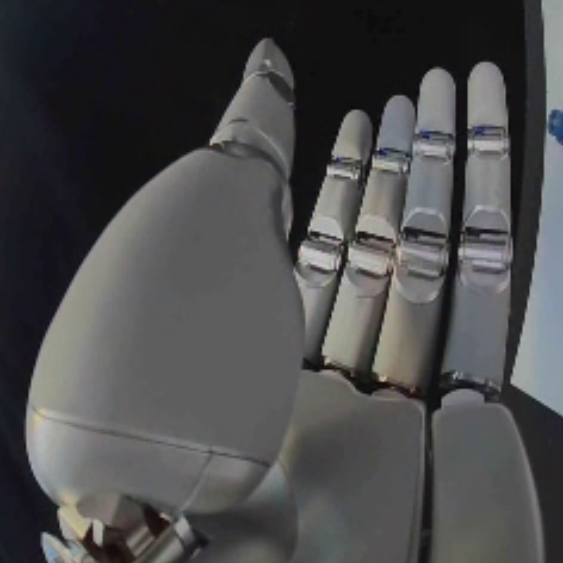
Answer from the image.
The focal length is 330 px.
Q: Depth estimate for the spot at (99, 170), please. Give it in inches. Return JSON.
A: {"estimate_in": 23.0}
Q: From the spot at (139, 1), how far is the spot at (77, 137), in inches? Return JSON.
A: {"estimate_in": 11.5}
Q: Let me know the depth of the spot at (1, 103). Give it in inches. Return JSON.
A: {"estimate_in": 25.0}
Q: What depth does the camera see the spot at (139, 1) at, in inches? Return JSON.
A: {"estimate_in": 22.6}
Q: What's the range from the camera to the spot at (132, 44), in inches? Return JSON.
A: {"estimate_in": 22.6}
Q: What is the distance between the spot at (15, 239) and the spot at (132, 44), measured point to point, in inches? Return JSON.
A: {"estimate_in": 18.5}
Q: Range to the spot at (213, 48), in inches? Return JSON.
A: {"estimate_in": 21.6}
